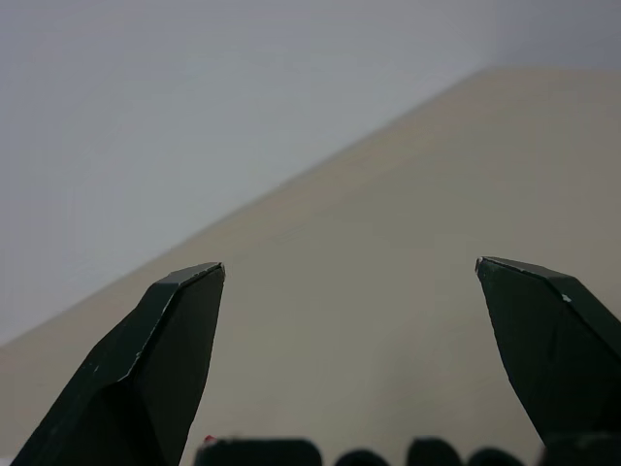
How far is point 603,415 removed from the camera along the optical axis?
62mm

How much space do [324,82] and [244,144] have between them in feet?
0.51

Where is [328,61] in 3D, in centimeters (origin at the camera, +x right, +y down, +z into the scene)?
(3.4, -25.2, 56.0)

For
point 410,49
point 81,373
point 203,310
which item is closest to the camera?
point 81,373

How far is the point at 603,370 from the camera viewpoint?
6.2cm

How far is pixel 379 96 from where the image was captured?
0.58m

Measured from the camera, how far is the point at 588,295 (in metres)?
0.07

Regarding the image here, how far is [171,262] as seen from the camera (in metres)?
0.59

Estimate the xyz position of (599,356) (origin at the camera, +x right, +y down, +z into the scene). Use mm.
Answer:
(48, 20, 62)

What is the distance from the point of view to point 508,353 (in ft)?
0.28

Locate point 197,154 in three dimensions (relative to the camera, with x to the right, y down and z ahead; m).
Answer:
(-0.170, -0.123, 0.602)

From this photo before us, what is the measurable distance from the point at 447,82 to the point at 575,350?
598 mm

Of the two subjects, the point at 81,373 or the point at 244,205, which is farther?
the point at 244,205

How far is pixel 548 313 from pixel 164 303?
2.90 inches

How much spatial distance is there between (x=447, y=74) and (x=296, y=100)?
0.765ft

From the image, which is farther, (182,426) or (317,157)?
(317,157)

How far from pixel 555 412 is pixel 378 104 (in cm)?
57.1

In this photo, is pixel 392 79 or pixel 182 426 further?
pixel 392 79

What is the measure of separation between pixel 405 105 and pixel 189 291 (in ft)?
1.92

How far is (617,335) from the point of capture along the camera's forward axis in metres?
0.06

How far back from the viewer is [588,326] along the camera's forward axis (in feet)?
0.21

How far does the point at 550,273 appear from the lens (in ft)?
0.26

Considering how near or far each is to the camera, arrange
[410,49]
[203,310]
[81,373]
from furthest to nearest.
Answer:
1. [410,49]
2. [203,310]
3. [81,373]
